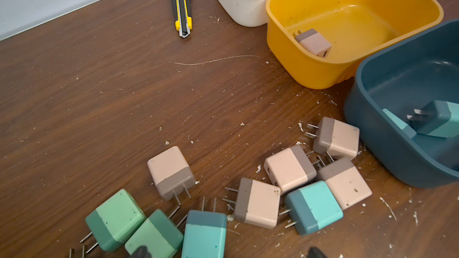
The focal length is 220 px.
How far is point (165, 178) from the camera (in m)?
0.246
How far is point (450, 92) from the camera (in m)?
0.328
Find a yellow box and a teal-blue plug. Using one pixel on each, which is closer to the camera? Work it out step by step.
Yellow box: at (359, 4), depth ≈ 42.2 cm
Teal-blue plug: at (445, 118), depth ≈ 25.9 cm
Compare the depths: 25.9 < 42.2
Answer: teal-blue plug
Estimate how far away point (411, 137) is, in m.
0.266
